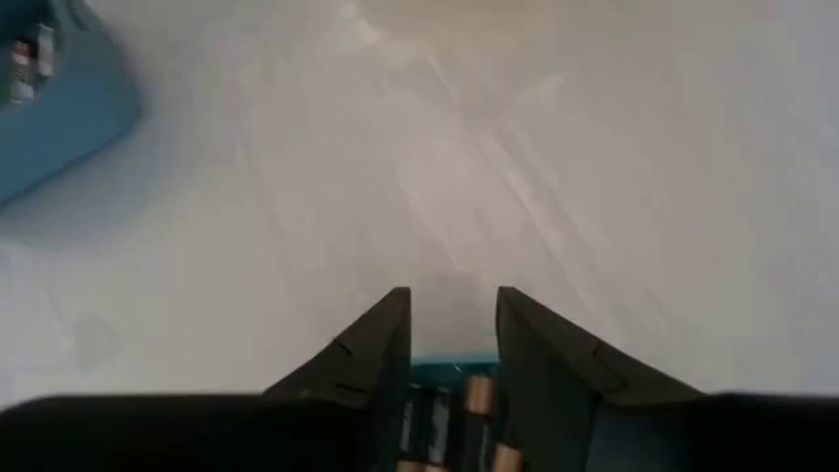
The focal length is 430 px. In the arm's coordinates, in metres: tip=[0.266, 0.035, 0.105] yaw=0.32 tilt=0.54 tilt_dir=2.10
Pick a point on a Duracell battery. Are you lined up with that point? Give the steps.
Duracell battery: pixel (479, 382)
Where the gripper would land: (466, 308)
Gap right in the picture ≈ 0.005 m
Gap up in the picture ≈ -0.032 m
Picture right, in the arm's axes = (cos(yaw), sin(yaw)) = (cos(0.32), sin(0.32)) = (0.949, 0.315)
Picture up, in the arm's axes = (-sin(yaw), cos(yaw)) = (-0.315, 0.949)
Move = gap right × picture right + gap up × picture up = 0.005 × (0.949, 0.315) + (-0.032) × (-0.315, 0.949) = (0.015, -0.029) m
New position = tip + move = (0.266, 0.035) + (0.015, -0.029) = (0.281, 0.006) m
Length of the move = √(0.015² + (-0.029)²) = 0.033 m
Lined up (within 0.02 m)? 0.033 ≥ 0.02, so no
